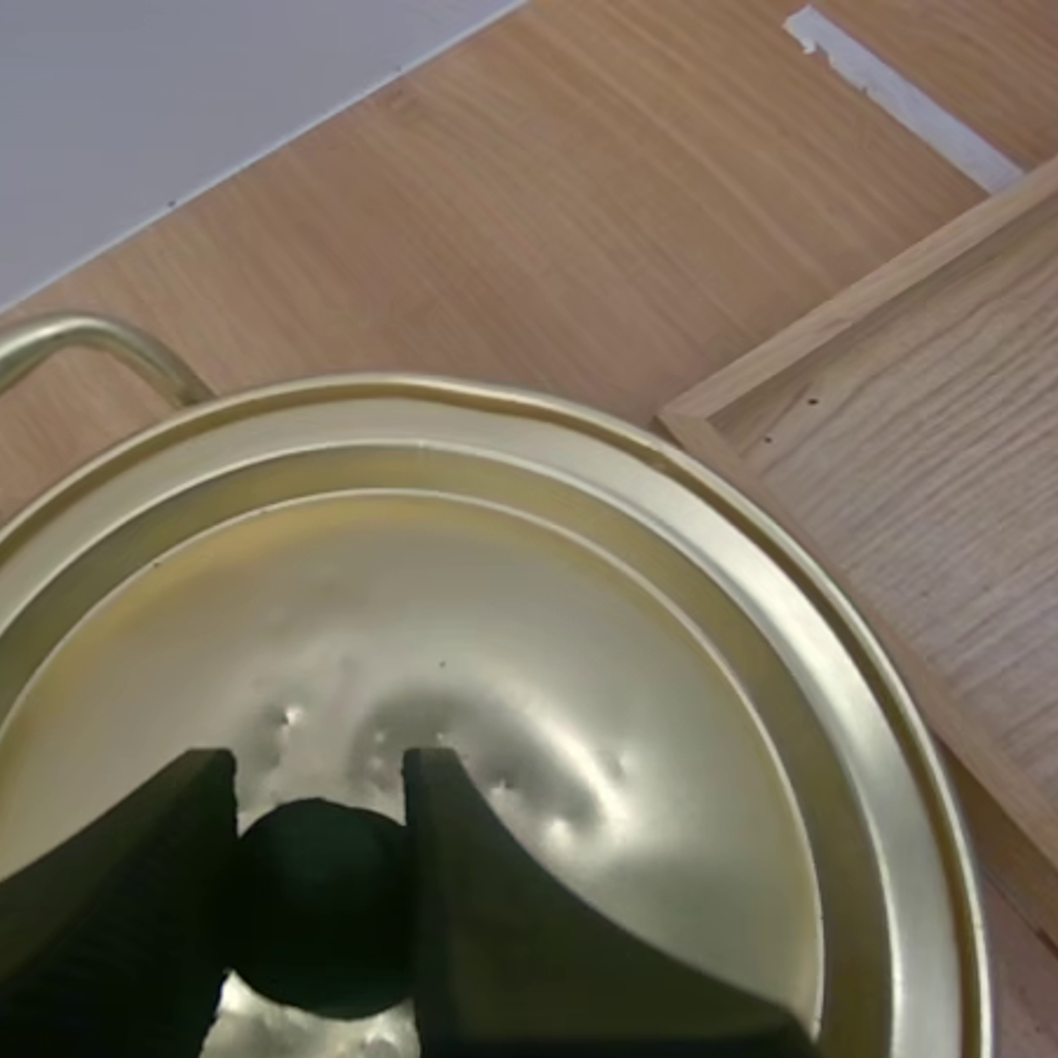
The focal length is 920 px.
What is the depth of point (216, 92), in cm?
27.9
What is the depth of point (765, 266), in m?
0.245
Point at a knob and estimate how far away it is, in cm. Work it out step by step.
Position in the image: (324, 901)
Edges: (319, 798), (319, 1014)
Size in the image = 1014 - 798 = 216 px
Physical size ≈ 2.6 cm
Distance from the camera = focal length · physical size / size in the image = 920 · 2.6 / 216 = 11.1 cm
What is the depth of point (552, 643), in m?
0.142
